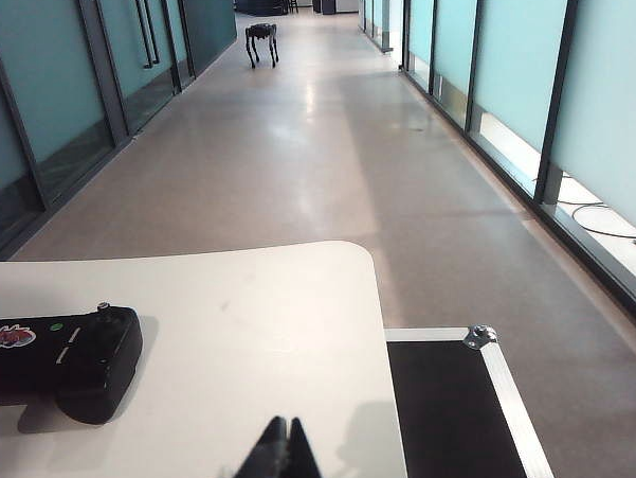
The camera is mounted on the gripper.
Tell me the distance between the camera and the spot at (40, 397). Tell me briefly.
The depth at the spot at (40, 397) is 0.40 m.

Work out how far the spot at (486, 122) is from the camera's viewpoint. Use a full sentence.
The distance between the lens and the spot at (486, 122) is 2.97 m.

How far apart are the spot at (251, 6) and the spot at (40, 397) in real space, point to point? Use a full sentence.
A string stretched from the spot at (251, 6) to the spot at (40, 397) would measure 8.37 m.

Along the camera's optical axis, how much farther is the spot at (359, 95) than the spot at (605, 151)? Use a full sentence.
The distance from the camera to the spot at (359, 95) exceeds that to the spot at (605, 151) by 2.68 m.

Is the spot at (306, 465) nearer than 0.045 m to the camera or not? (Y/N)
N

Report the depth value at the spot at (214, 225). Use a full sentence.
Along the camera's viewing axis, the spot at (214, 225) is 2.24 m out.

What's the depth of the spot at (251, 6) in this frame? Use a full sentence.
The picture puts the spot at (251, 6) at a depth of 7.78 m.

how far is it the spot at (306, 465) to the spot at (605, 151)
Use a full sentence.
The distance of the spot at (306, 465) from the spot at (605, 151) is about 1.89 m.

